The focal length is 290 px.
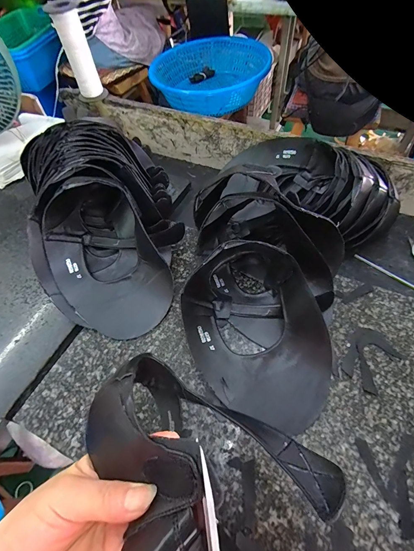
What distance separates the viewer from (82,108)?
2.031 feet

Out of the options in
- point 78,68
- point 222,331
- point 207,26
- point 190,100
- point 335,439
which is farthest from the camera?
point 207,26

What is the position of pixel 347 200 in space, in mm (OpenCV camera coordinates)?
(197, -106, 405)

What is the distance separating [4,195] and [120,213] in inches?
13.40

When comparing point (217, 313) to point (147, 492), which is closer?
point (147, 492)

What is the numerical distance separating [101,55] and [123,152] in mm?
1370

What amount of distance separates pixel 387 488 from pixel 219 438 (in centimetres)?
16.6

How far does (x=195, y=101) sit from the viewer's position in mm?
1229

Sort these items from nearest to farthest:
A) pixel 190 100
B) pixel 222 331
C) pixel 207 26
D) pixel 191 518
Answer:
pixel 191 518 → pixel 222 331 → pixel 190 100 → pixel 207 26

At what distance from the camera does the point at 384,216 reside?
0.418m

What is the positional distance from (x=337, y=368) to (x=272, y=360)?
3.04 inches

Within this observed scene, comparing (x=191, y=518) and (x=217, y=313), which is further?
(x=217, y=313)

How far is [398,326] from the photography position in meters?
0.369

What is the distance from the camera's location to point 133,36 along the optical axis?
4.660 feet

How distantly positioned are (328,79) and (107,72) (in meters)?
1.040

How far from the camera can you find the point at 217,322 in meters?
0.384

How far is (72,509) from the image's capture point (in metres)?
0.168

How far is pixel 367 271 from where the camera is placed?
1.456 ft

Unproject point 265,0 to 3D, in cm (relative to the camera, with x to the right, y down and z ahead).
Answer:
(27.4, -128.9, 134.7)

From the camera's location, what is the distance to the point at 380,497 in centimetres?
27.4

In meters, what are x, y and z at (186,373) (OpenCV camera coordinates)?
(-0.025, 0.120, 0.351)

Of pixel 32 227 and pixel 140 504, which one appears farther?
pixel 32 227

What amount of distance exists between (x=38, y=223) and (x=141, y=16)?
68.75 inches
